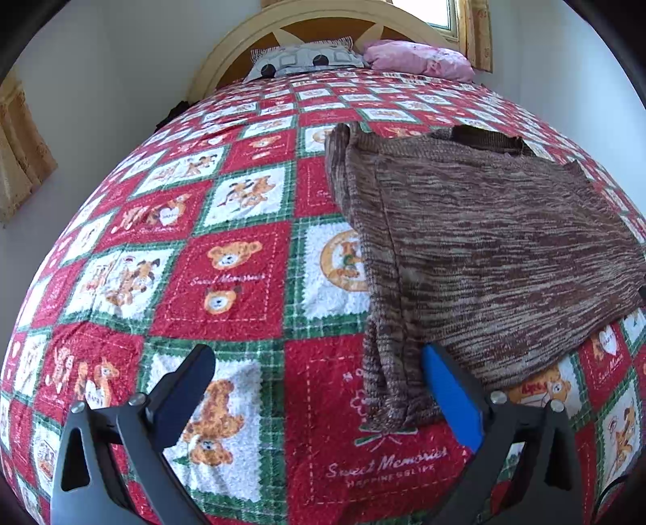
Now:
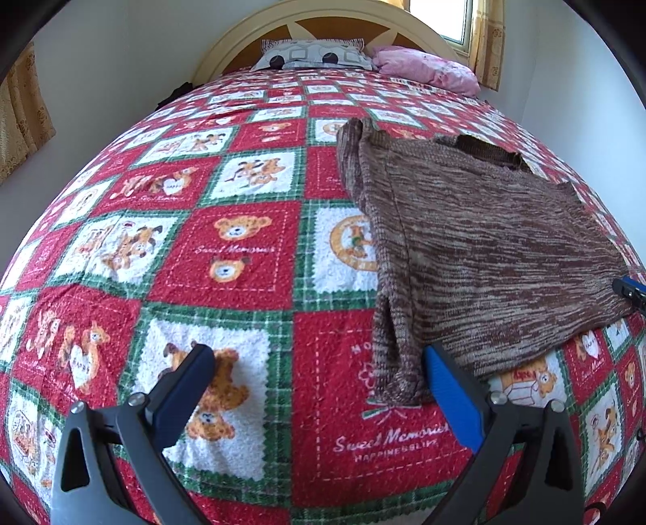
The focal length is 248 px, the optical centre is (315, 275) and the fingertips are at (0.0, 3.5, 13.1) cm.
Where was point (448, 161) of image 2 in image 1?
[444, 156]
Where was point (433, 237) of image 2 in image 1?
[426, 248]
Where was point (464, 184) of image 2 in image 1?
[463, 179]
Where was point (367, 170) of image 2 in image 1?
[353, 180]
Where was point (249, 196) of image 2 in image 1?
[240, 220]
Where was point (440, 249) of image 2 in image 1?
[436, 260]
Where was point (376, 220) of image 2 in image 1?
[362, 237]
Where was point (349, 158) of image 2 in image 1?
[337, 168]
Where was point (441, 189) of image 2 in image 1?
[436, 190]
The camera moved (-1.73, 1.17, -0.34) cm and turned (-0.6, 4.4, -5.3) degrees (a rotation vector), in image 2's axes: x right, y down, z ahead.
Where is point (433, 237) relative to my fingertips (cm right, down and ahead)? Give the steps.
Match in image 1: (426, 248)
Lens distortion: small
With the camera's turn undone = (426, 248) rotated by (0.6, -4.4, 5.3) degrees = (406, 255)
Shift in x = 406 − 433 = -27 px
Pixels from centre = 406 − 315 = 91 px
Depth = (focal length × move right − pixels from centre × move ahead) ÷ shift = (248 × (-1.73) − 91 × (-0.34)) ÷ (-27) = (-429.04 − (-30.94)) ÷ (-27) = -398.1 ÷ (-27) = 14.7 cm
Right of the camera ≈ 7.6 cm
Down from the camera ≈ -2.5 cm
Offset = (right, down, depth) − fingertips = (7.6, -2.5, 14.7) − (0.0, 3.5, 13.1) = (7.6, -6.0, 1.6) cm
Is that point where the fingertips would close? no
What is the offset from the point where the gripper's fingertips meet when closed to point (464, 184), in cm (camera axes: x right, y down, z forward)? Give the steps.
Match in image 1: (463, 179)
Lens distortion: too large to triangulate
Depth ≈ 19.8 cm
Right of the camera ≈ 14.6 cm
Down from the camera ≈ -8.9 cm
Offset = (right, down, depth) − fingertips = (14.6, -8.9, 19.8) − (0.0, 3.5, 13.1) = (14.6, -12.4, 6.7) cm
Is that point where the fingertips would close? no
